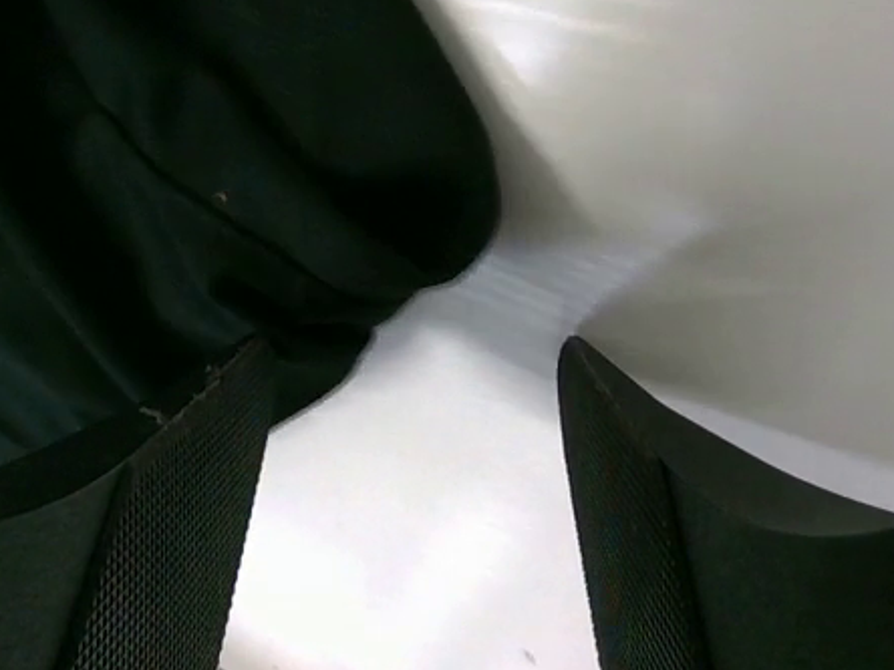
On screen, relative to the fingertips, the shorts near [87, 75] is higher.
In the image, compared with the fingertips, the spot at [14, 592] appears lower.
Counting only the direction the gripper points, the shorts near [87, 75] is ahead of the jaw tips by 2.1 in.
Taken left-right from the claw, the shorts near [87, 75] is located 2.8 in left.
